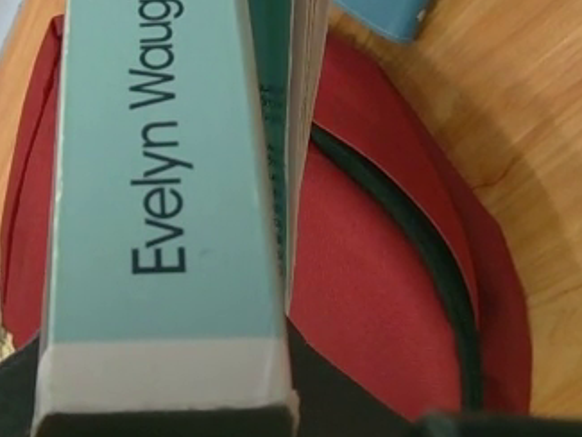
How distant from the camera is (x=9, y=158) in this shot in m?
0.796

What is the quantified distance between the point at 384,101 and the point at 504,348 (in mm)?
121

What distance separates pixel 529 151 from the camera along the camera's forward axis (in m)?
0.356

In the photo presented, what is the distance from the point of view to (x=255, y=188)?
75 millimetres

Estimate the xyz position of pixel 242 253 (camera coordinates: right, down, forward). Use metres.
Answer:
(-0.005, 0.003, 0.072)

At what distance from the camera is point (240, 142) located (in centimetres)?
7.8

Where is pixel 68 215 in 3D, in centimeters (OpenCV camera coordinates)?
(-2.1, 0.0, 7.2)

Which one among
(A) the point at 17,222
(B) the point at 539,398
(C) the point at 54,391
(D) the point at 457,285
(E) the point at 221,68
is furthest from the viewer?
(A) the point at 17,222

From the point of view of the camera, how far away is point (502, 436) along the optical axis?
3.6cm

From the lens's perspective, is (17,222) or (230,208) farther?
(17,222)

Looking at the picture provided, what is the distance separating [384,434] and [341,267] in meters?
0.278

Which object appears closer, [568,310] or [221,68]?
[221,68]

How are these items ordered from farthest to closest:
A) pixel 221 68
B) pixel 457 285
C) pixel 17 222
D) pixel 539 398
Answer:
pixel 17 222
pixel 539 398
pixel 457 285
pixel 221 68

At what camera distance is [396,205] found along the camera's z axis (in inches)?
13.29

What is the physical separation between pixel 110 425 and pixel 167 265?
15 mm

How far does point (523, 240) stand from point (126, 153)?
308 millimetres

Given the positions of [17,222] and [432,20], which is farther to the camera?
[17,222]

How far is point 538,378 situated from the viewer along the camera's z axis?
359mm

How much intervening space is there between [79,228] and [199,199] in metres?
0.012

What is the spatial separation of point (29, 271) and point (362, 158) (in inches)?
12.52

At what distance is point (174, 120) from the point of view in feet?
0.259

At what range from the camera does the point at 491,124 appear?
1.211ft

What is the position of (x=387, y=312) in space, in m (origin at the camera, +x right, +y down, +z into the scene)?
(0.039, 0.040, 0.337)
